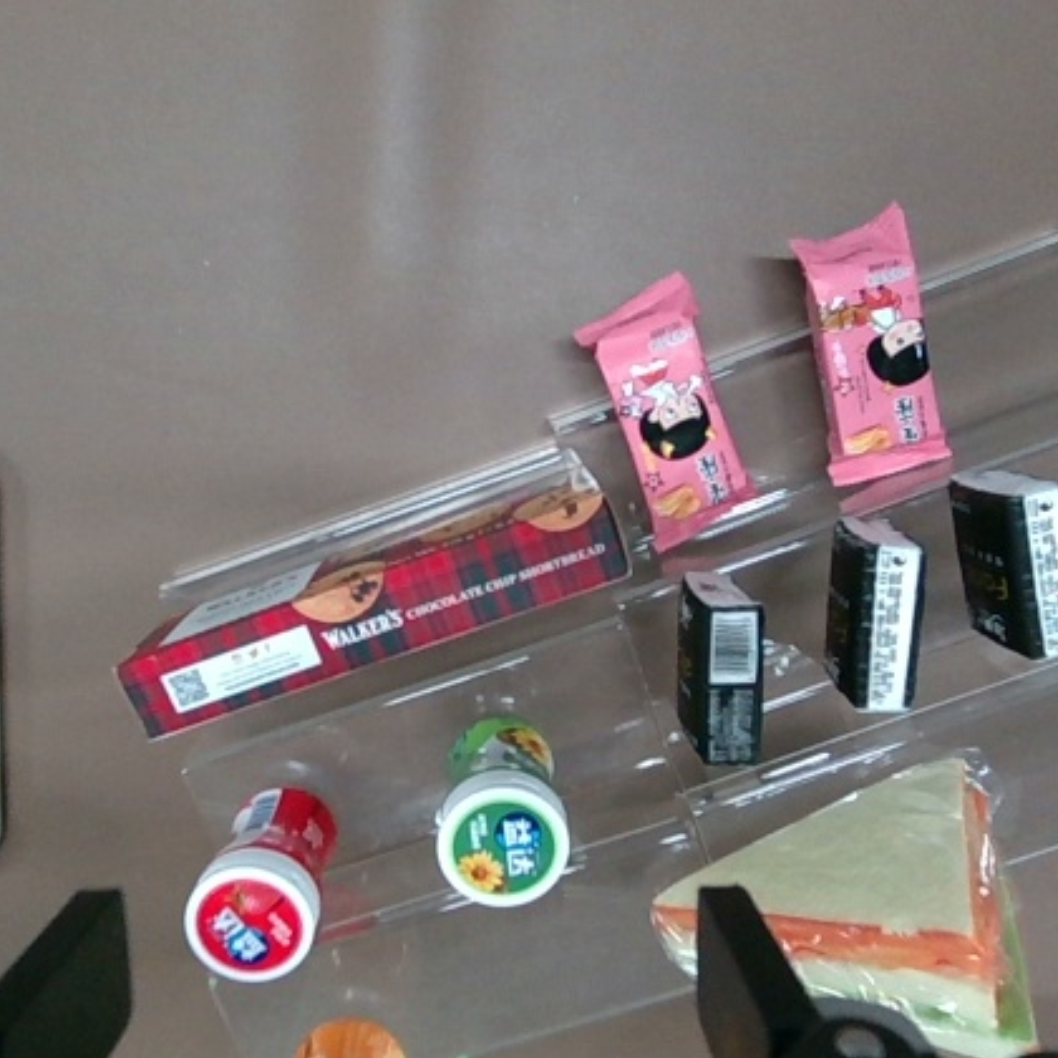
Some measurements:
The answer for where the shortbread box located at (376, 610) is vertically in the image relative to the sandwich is up.
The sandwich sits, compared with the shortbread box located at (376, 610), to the right in the photo.
